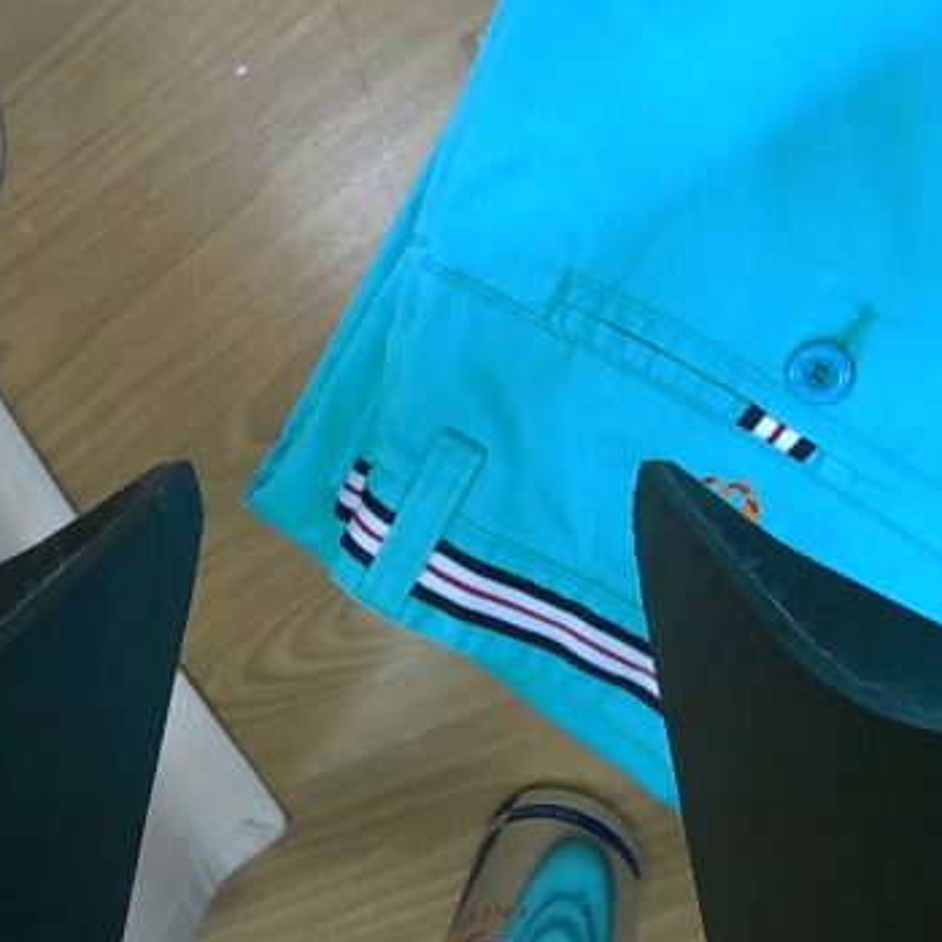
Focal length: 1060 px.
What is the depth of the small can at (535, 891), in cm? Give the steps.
Physical size ≈ 5.1 cm
Edges: (469, 885), (636, 901)
Size in the image = √((636 − 469)² + (901 − 885)²) = 168 px
Depth = focal length × physical size / size in the image = 1060 × 5.1 / 168 = 32.2 cm
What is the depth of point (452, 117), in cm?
27.0
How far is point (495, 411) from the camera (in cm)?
27.1
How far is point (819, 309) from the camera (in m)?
0.252
